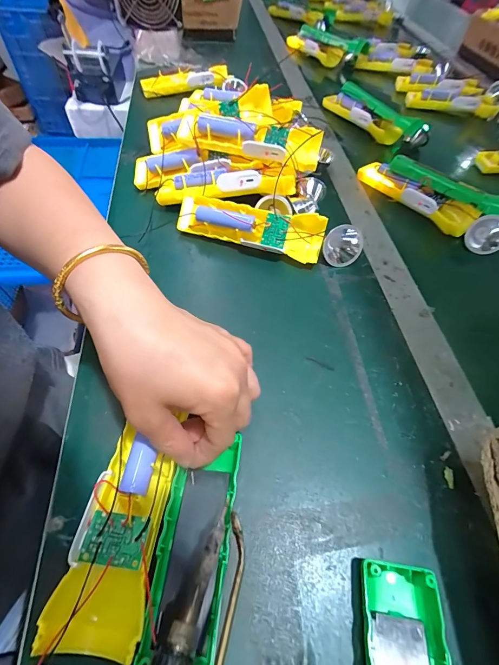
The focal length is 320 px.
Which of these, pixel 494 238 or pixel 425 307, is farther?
pixel 494 238

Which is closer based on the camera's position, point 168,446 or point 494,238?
point 168,446

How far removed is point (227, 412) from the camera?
0.582 ft

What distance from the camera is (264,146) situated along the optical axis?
345mm

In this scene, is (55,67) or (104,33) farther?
(55,67)

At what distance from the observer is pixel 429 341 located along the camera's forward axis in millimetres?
305

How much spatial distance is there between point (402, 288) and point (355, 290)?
5.4cm

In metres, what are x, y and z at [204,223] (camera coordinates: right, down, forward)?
(-0.051, -0.122, 0.355)

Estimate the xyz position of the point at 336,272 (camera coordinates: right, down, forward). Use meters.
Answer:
(0.097, -0.068, 0.354)

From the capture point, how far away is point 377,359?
0.955 ft

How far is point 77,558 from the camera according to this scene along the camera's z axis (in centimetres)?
17.9

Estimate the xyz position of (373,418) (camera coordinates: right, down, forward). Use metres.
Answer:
(0.102, 0.071, 0.261)

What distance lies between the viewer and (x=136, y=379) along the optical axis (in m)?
0.169

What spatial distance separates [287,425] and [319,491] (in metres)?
0.052

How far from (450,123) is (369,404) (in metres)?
0.696

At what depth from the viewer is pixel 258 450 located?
24.4 centimetres

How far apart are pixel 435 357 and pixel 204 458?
0.229 metres

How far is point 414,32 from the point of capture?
3.176 ft

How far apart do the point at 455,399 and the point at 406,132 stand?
0.458 meters

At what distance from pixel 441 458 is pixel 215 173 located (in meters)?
0.359

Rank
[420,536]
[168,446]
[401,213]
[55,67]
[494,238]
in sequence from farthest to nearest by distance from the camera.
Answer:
[55,67] → [401,213] → [494,238] → [420,536] → [168,446]

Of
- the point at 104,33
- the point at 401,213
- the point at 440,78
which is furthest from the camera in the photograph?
the point at 104,33

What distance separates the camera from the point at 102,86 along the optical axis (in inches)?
33.70
